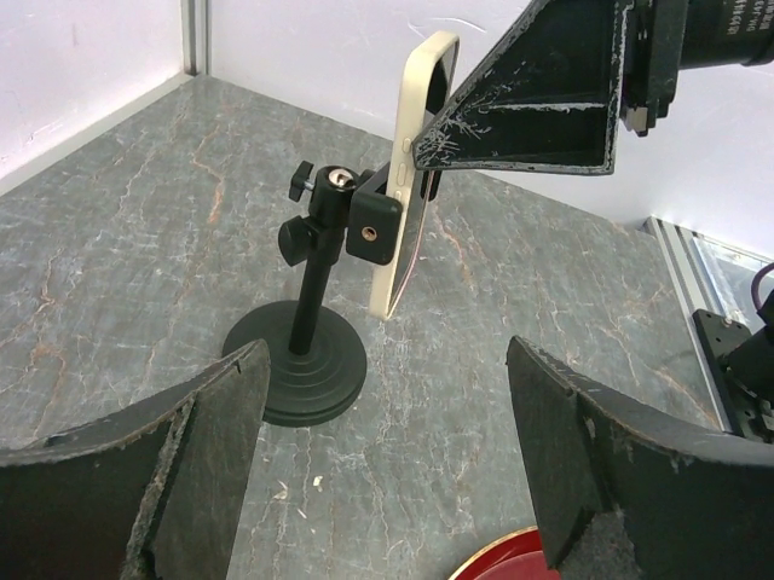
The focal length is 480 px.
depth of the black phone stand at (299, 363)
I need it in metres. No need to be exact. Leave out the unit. 0.36
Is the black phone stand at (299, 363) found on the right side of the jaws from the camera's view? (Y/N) N.
